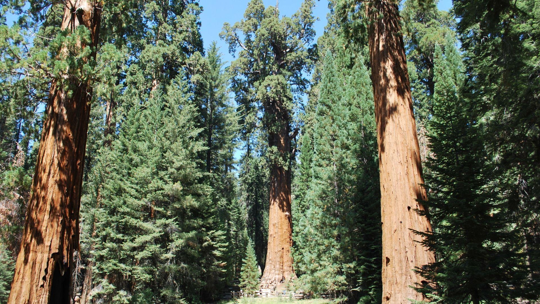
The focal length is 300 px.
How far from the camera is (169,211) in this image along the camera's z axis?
46.8 ft

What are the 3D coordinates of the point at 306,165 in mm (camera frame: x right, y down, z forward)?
(2602, 987, 21172)

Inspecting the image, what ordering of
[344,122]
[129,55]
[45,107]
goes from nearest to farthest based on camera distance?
[45,107], [344,122], [129,55]

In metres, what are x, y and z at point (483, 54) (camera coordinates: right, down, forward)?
(7.16, -3.29, 10.04)

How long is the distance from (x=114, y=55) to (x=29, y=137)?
2.44m

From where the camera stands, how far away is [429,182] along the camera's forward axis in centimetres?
552

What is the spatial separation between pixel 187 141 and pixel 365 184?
9249 millimetres

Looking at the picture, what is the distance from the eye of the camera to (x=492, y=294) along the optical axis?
13.0 feet

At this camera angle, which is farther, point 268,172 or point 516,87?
point 268,172

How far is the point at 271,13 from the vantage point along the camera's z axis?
2039cm

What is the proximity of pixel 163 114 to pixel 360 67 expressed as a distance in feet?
35.9

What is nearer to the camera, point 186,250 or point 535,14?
point 535,14

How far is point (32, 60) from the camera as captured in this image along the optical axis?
14.4 feet

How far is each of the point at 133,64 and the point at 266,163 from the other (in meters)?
11.0

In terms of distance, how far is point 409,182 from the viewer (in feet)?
15.0

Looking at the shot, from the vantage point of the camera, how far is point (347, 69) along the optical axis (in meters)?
17.9

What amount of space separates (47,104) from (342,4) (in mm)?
5601

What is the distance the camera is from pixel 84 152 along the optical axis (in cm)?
486

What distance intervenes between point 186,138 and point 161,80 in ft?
19.4

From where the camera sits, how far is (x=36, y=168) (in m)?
4.42

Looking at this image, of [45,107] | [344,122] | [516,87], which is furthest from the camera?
[344,122]

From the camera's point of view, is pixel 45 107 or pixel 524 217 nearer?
pixel 45 107

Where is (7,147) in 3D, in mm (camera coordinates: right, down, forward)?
(-26637, -471, 30297)
